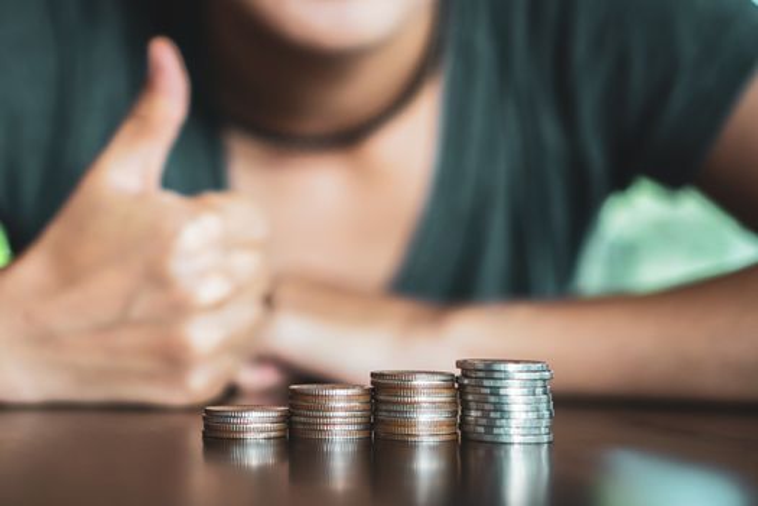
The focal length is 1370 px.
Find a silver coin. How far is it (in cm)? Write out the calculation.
Position in the image: (501, 365)
Opposite edges: (455, 363), (549, 367)
Size in the image = sqrt((549 - 455)**2 + (367 - 363)**2) = 94 px
Physical size ~ 2.4 cm
Depth = focal length * physical size / size in the image = 1370 * 2.4 / 94 = 35.0 cm
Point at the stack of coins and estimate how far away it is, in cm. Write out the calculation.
Position in the image: (506, 401)
Opposite edges: (458, 385), (552, 417)
Size in the image = sqrt((552 - 458)**2 + (417 - 385)**2) = 99 px
Physical size ~ 2.5 cm
Depth = focal length * physical size / size in the image = 1370 * 2.5 / 99 = 34.6 cm
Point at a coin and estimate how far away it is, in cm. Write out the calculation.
Position in the image: (508, 438)
Opposite edges: (461, 437), (552, 440)
Size in the image = sqrt((552 - 461)**2 + (440 - 437)**2) = 91 px
Physical size ~ 2.3 cm
Depth = focal length * physical size / size in the image = 1370 * 2.3 / 91 = 34.6 cm
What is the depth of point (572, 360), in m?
0.457
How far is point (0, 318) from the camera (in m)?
0.460
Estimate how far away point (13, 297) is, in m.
0.463
